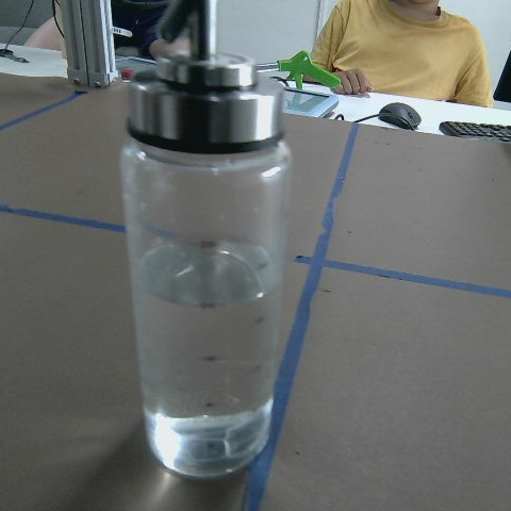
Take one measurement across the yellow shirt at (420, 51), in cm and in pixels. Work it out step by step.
Real size ≈ 52.7 cm
Edge pixels: (320, 35), (486, 63)
Size in the image = sqrt((486 - 320)^2 + (63 - 35)^2) = 168 px
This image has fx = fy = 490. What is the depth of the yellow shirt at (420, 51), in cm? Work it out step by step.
Depth = focal length * real size / size in the image = 490 * 52.7 / 168 = 153.7 cm
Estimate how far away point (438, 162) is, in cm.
61.3
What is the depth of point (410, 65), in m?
1.454
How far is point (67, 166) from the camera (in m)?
0.496
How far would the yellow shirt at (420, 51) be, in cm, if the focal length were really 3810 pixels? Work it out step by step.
Depth = focal length * real size / size in the image = 3810 * 52.7 / 168 = 1195.2 cm
